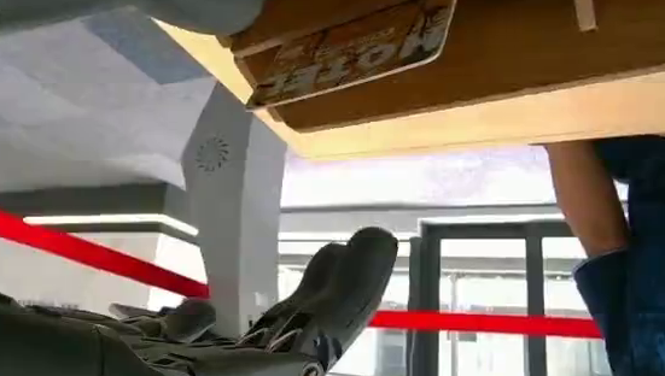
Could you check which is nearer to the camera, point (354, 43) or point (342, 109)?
Out of point (354, 43) and point (342, 109), closest to the camera is point (354, 43).
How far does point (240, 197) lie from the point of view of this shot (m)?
The z-distance from the camera to point (240, 197) is 1.156 metres.
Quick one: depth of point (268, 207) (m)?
Relative to the camera, point (268, 207) sits at a depth of 1.248 metres.
